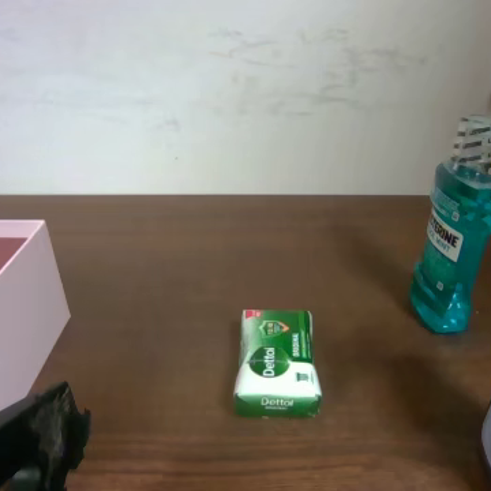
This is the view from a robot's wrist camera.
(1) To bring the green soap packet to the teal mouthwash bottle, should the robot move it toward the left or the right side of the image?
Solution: right
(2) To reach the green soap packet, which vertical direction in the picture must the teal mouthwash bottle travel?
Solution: down
